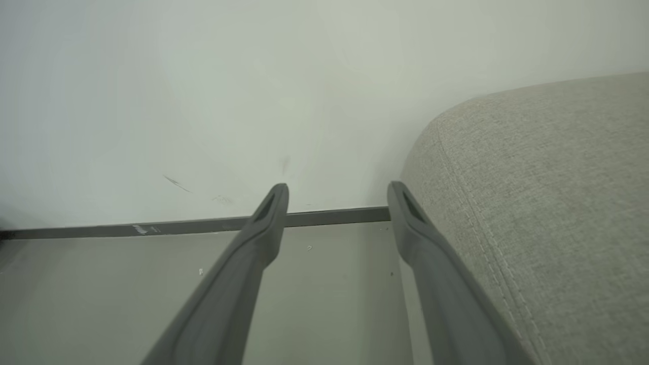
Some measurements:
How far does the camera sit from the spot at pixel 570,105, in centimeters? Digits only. 19
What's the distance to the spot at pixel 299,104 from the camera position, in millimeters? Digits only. 391
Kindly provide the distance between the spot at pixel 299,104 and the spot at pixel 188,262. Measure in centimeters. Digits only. 46
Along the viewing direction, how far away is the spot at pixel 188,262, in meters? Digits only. 0.58
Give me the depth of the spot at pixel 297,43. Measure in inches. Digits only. 13
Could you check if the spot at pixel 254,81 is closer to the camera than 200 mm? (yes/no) No
